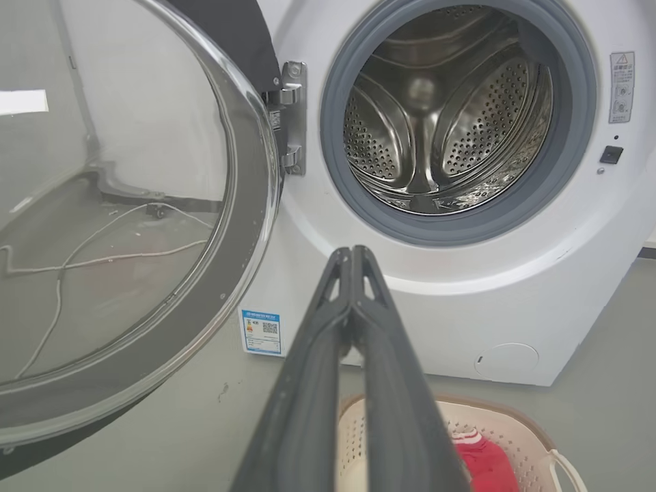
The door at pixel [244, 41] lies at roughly 12 inches from the camera.
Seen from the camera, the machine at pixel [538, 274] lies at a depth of 19 inches.
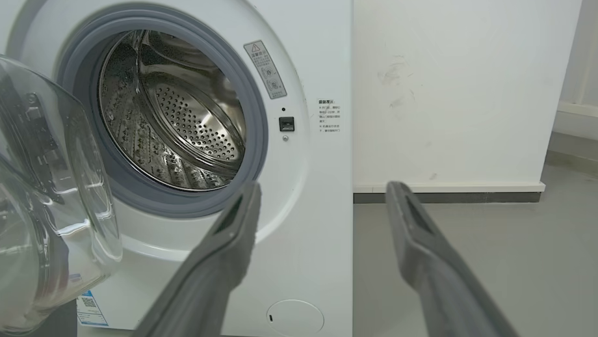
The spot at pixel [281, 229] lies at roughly 21 inches from the camera.
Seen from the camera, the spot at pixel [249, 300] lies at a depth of 25 inches.
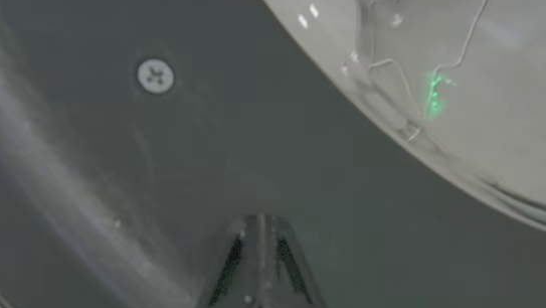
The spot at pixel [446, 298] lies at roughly 6 inches from the camera.
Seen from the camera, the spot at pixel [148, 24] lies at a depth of 5 inches.
